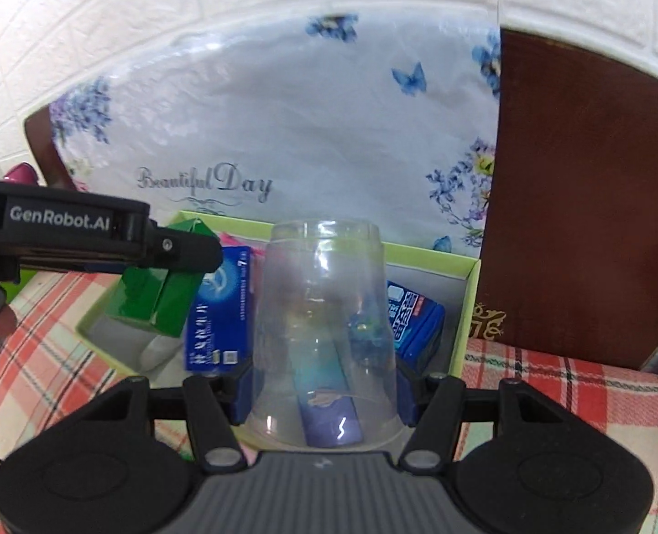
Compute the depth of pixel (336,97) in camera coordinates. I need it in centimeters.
About 18.3 centimeters.
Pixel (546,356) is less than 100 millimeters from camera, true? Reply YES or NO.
NO.
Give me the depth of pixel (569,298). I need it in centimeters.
About 20.9 centimeters.
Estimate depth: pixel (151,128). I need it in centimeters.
About 24.9 centimeters.
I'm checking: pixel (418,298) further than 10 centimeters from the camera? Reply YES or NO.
YES.
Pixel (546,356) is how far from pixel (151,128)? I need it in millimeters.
About 397 millimeters.
